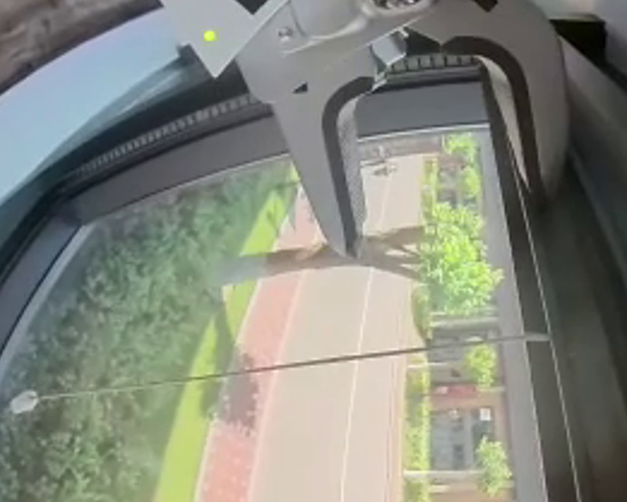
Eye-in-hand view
pixel <616, 428> depth from viewpoint: 7.4 cm
pixel <575, 306> depth value: 10.8 cm
pixel <575, 212> distance from viewpoint: 13.1 cm
camera-nearest of pixel <424, 61> and pixel <536, 46>: Pixel <536, 46>
